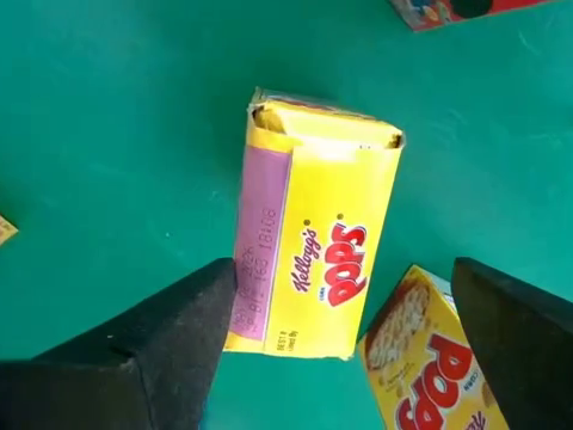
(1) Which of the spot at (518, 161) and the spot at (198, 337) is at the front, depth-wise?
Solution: The spot at (198, 337).
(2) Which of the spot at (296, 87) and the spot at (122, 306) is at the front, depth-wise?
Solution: The spot at (296, 87).
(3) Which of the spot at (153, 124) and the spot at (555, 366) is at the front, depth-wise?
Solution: The spot at (555, 366).
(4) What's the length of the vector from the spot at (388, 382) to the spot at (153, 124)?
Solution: Approximately 19.2 cm.
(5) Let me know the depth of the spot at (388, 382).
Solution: Approximately 21.9 cm.
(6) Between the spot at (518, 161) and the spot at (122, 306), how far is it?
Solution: Approximately 25.3 cm.
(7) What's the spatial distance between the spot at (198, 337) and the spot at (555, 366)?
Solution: Approximately 6.9 cm.
